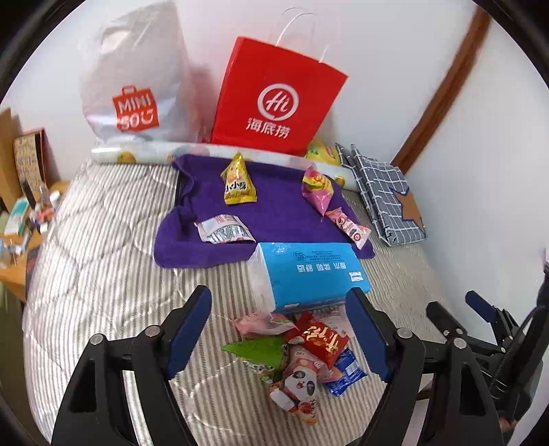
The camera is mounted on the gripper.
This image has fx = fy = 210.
[request] To retreat from the white Miniso bag at (x=134, y=86), should a gripper at the image's centre head left or right in the picture?
[reply] right
[request] If you stuck a marker halfway between the yellow triangular snack and the pink stick pack at (x=348, y=228), which side of the marker would the pink stick pack at (x=348, y=228) be on, left or right?
[reply] right
[request] Is it accurate to tell a viewer of this photo that the white-red packet at (x=223, y=233) sits on the right side of the blue tissue pack at (x=309, y=274)?
[reply] no
